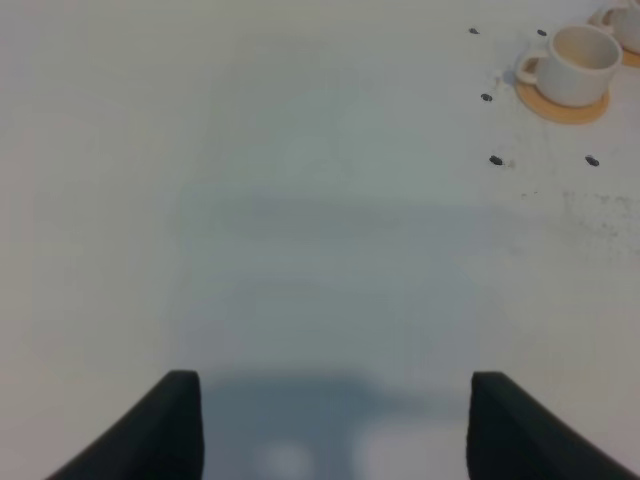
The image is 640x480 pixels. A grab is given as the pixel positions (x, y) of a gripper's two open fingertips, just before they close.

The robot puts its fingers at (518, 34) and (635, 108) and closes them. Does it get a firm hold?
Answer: Yes

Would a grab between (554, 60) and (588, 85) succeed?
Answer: No

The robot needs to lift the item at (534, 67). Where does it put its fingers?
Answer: [[528, 42], [617, 105]]

